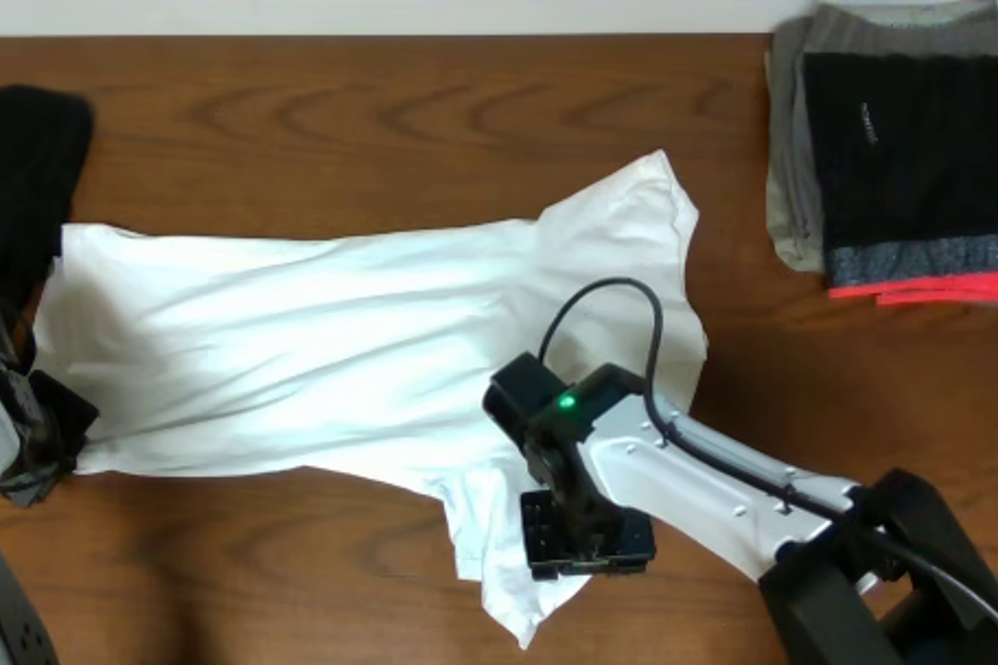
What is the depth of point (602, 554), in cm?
78.4
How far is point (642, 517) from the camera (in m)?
0.800
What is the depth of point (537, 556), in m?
0.787
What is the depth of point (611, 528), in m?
0.752
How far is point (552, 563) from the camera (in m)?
0.784
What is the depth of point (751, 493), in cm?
51.3
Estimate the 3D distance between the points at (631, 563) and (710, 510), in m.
0.282
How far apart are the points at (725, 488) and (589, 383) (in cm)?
15.4
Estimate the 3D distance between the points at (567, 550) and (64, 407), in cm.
43.4
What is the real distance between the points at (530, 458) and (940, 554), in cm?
26.7
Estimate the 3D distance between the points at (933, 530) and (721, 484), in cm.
10.5
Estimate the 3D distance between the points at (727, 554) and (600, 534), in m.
0.214
